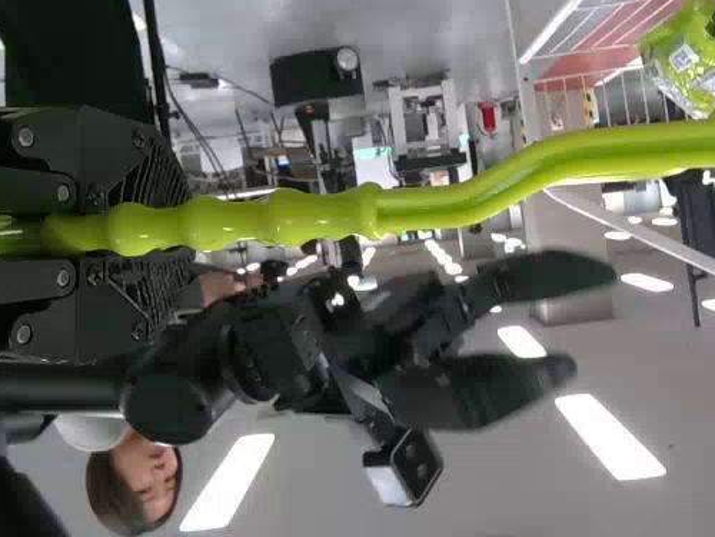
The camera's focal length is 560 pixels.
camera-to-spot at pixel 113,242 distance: 14cm
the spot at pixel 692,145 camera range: 14cm
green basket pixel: green basket not visible
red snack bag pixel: not in the image
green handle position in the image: 498,196
